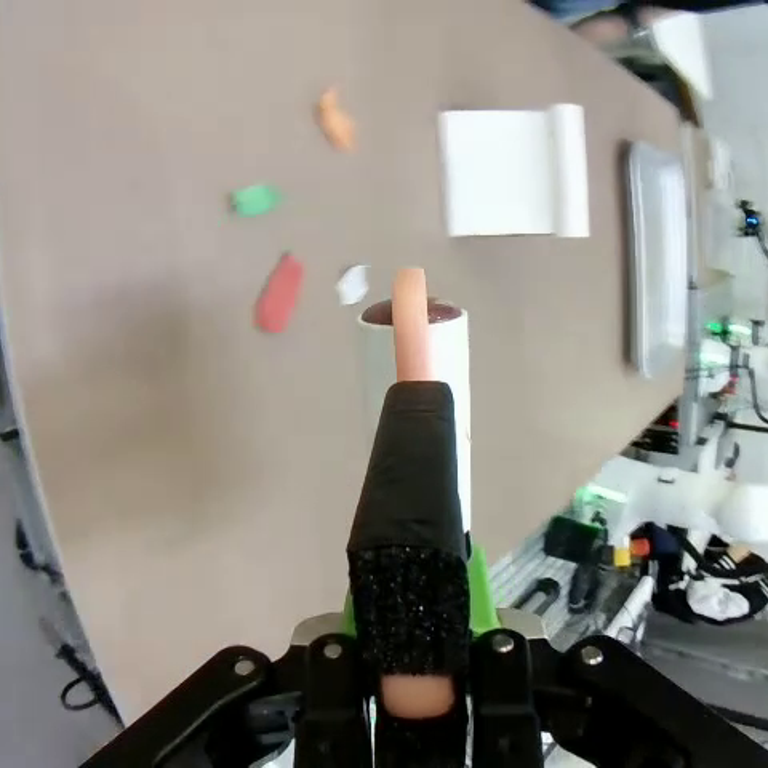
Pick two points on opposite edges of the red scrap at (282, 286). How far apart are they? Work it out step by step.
Physical size ≈ 4.9 cm
Opposite edges: (264, 331), (294, 258)
Size in pixels = √((294 − 264)² + (331 − 258)²) = 79 px
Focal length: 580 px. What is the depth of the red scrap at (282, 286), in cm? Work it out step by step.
Distance from the camera = focal length × physical size / size in pixels = 580 × 4.9 / 79 = 36.0 cm
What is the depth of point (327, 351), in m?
0.376
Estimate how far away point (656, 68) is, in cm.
273.9
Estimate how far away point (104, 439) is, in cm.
27.1
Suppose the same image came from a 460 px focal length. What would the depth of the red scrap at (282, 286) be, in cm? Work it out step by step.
Distance from the camera = focal length × physical size / size in pixels = 460 × 4.9 / 79 = 28.5 cm
